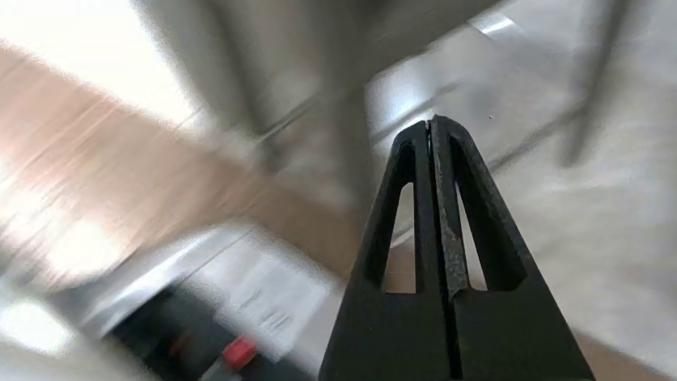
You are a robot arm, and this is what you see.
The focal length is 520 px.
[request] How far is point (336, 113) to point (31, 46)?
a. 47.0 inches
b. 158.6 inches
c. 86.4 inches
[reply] a
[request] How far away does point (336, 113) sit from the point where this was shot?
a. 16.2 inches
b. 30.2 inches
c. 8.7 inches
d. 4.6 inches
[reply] a
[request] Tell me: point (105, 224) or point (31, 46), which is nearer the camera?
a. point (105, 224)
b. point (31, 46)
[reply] a
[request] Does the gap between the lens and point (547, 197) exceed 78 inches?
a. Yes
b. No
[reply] b
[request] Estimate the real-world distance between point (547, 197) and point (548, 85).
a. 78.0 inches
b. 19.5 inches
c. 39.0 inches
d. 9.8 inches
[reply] d
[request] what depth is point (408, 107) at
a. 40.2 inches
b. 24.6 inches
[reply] a
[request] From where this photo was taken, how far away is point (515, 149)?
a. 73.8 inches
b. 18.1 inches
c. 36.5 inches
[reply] c
